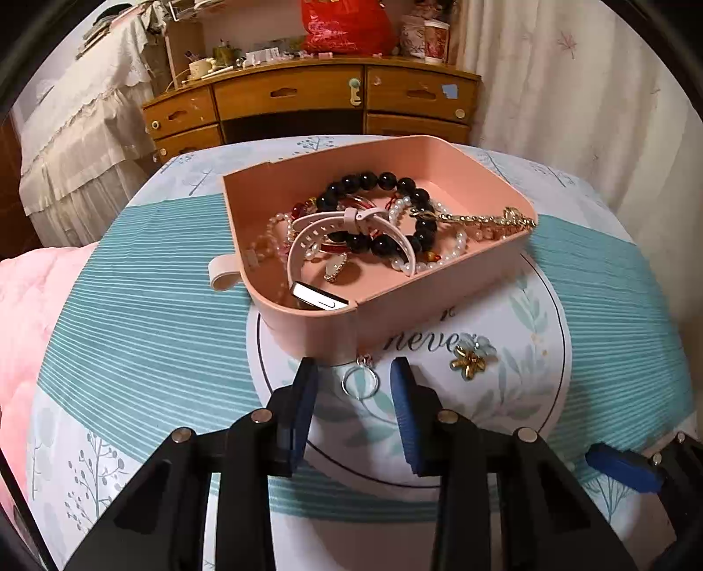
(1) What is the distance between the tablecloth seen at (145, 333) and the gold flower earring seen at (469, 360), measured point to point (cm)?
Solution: Around 19.7cm.
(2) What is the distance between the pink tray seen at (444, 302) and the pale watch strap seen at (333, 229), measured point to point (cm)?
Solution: Around 7.2cm.
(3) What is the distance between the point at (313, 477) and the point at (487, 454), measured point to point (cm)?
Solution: Around 7.5cm.
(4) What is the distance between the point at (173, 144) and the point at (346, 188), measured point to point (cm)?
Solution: Around 101.5cm.
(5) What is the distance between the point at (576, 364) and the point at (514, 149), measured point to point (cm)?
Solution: Around 54.3cm.
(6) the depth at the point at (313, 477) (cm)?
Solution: Around 10.0cm.
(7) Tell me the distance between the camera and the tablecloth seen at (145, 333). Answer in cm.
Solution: Around 14.0cm.
